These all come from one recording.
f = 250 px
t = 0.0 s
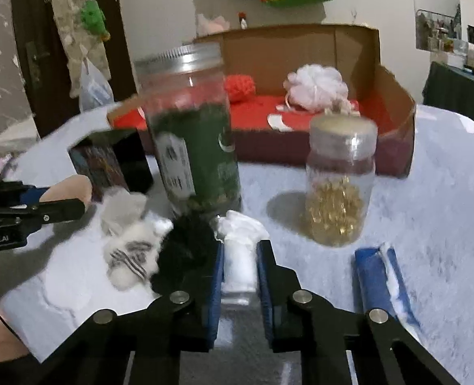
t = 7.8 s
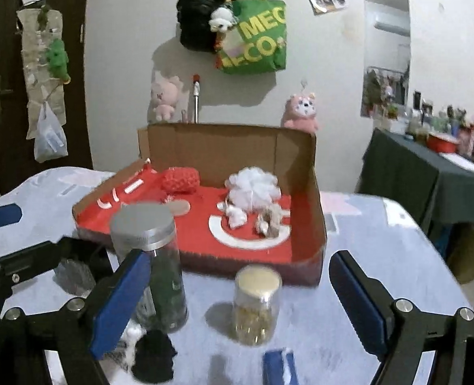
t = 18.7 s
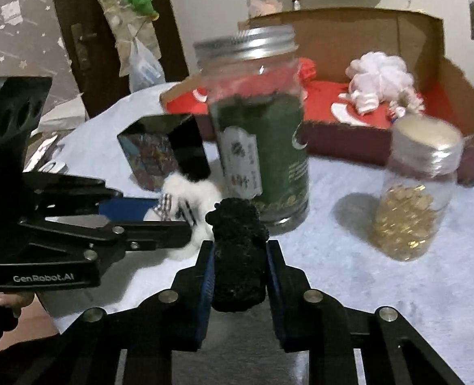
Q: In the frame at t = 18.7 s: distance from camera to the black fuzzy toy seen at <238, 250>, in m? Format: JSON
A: {"estimate_m": 0.107}
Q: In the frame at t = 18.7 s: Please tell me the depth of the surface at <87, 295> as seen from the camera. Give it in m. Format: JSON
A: {"estimate_m": 0.149}
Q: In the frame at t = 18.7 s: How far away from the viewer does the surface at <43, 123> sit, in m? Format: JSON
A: {"estimate_m": 0.814}
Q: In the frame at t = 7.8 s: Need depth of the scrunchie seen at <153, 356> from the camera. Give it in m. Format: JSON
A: {"estimate_m": 0.172}
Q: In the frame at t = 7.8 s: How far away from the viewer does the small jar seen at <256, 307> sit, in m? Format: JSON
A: {"estimate_m": 0.191}
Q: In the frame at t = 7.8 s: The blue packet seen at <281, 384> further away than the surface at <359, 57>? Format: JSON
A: {"estimate": false}
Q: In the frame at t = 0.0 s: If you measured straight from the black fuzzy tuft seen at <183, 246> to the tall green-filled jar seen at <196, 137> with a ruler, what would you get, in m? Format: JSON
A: {"estimate_m": 0.063}
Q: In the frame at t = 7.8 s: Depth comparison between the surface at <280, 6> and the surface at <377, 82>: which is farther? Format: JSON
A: {"estimate": "surface at <377, 82>"}
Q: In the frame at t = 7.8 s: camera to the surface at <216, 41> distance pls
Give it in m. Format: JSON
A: {"estimate_m": 1.021}
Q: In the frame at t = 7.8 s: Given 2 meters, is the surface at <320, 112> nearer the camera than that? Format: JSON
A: {"estimate": true}
